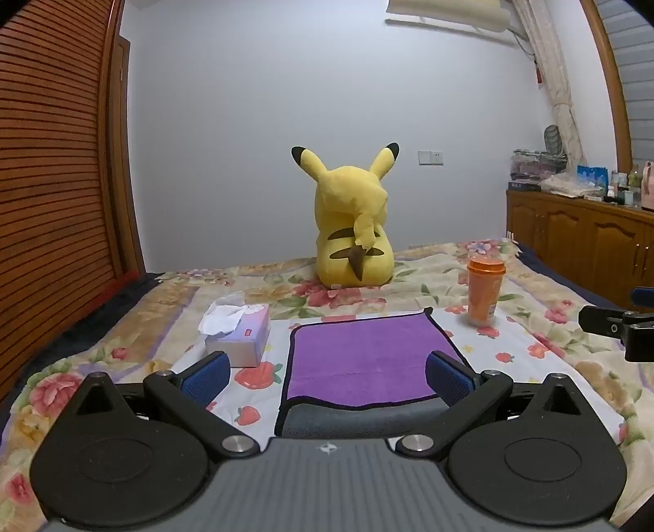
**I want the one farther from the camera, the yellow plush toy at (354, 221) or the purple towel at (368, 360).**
the yellow plush toy

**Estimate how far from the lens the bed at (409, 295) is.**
approx. 79.3 cm

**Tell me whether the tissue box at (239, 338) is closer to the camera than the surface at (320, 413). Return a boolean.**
false

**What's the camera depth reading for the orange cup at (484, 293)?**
approx. 54.1 cm

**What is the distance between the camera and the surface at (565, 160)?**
approx. 140.8 cm

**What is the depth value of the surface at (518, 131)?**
approx. 165.9 cm

